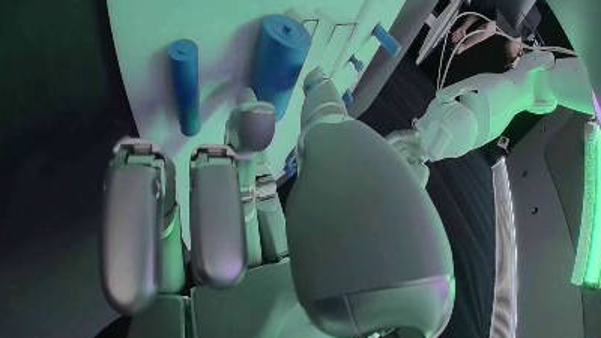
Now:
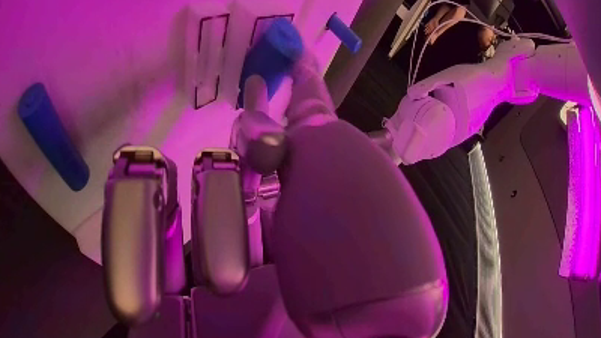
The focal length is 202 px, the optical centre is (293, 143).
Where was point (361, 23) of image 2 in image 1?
[396, 30]
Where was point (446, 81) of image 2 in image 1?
[471, 88]
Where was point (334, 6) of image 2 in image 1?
[379, 16]
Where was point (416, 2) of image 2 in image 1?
[445, 10]
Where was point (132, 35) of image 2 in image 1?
[256, 20]
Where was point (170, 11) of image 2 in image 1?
[281, 8]
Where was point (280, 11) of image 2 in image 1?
[348, 19]
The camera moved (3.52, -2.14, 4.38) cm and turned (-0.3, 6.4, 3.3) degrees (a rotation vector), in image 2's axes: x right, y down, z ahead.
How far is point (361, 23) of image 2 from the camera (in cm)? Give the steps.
Same point in image 1: (396, 30)
Lens distortion: too large to triangulate
Depth by eye: about 35.9 cm
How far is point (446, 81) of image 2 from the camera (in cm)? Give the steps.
Same point in image 1: (471, 88)
Lens distortion: too large to triangulate
Depth by eye: about 29.0 cm
